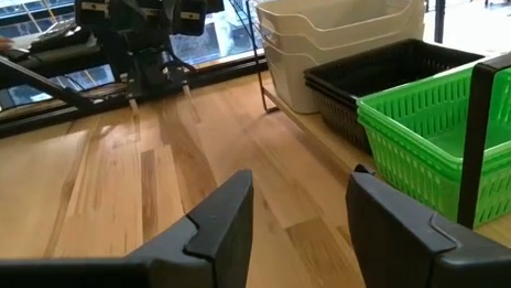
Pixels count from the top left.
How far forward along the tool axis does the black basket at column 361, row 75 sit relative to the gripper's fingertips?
Roughly 334 millimeters
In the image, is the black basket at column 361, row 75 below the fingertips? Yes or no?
No
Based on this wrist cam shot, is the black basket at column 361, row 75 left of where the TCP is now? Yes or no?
No
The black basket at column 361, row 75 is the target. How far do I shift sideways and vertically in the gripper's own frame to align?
Right: 104 millimeters and down: 44 millimeters
